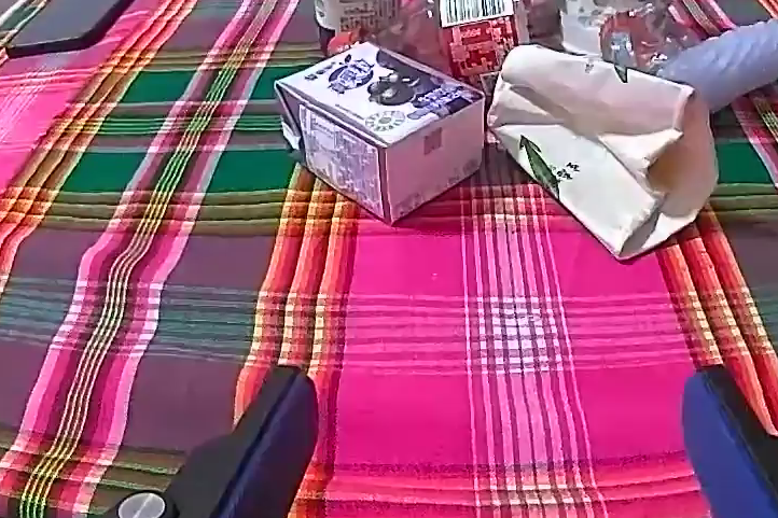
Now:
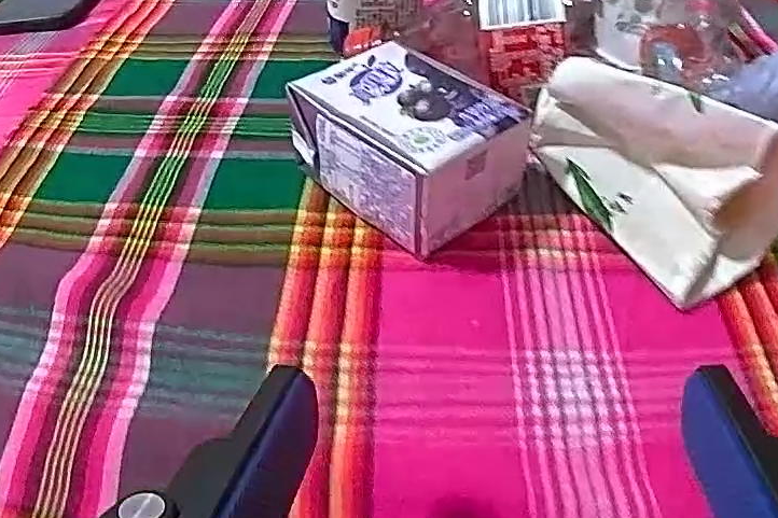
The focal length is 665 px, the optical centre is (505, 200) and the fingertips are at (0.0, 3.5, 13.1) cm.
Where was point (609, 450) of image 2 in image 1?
[546, 376]
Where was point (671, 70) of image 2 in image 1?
[625, 54]
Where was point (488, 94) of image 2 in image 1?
[446, 80]
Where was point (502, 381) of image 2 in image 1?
[456, 322]
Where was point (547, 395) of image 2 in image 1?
[494, 333]
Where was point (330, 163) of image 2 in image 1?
[312, 147]
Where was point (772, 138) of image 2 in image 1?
[686, 100]
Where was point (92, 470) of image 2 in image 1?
[106, 399]
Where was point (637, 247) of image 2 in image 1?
[581, 207]
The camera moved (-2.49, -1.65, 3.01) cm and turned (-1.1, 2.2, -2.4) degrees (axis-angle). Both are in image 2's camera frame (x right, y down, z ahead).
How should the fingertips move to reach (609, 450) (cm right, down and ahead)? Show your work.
Same point in image 1: (546, 376)
Lens distortion: significant, but it mostly cancels in the depth
Without the rotation = (546, 376) rotated by (1.1, -2.2, 2.4) degrees = (513, 363)
Parallax in x = 513 - 609 = -96 px
Pixels from centre = 513 - 505 = 8 px
Depth = (focal length * move right - pixels from centre * move ahead) / parallax = (665 * (-2.49) - 8 * 3.01) / (-96) = (-1655.85 - 24.08) / (-96) = -1679.93 / (-96) = 17.5 cm
Right of the camera ~ 2.9 cm
Down from the camera ~ 7.0 cm
From the fingertips = (right, down, depth) - fingertips = (2.9, 7.0, 17.5) - (0.0, 3.5, 13.1) = (2.9, 3.5, 4.4) cm
Is that point where the fingertips would close? no
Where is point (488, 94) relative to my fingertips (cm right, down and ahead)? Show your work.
Same point in image 1: (446, 80)
Lens distortion: small
Without the rotation = (446, 80) rotated by (1.1, -2.2, 2.4) degrees = (425, 63)
Parallax in x = 425 - 488 = -63 px
Pixels from centre = 425 - 505 = -80 px
Depth = (focal length * move right - pixels from centre * move ahead) / parallax = (665 * (-2.49) - (-80) * 3.01) / (-63) = (-1655.85 - (-240.8)) / (-63) = -1415.05 / (-63) = 22.5 cm
Right of the camera = (x - centre x) * depth / focal length = (488 - 505) * 22.5 / 665 = -0.6 cm
Down from the camera = (y - centre y) * depth / focal length = (94 - 200) * 22.5 / 665 = -3.6 cm
From the fingertips = (right, down, depth) - fingertips = (-0.6, -3.6, 22.5) - (0.0, 3.5, 13.1) = (-0.6, -7.1, 9.4) cm
Is that point where the fingertips would close? no
